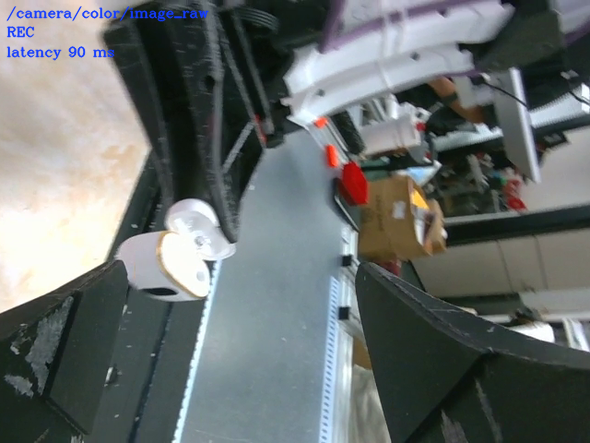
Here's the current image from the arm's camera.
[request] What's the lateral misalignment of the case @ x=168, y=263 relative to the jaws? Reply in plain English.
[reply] 32 millimetres to the left, roughly.
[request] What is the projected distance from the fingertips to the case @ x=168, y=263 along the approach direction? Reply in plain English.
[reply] That'd be 22 millimetres.
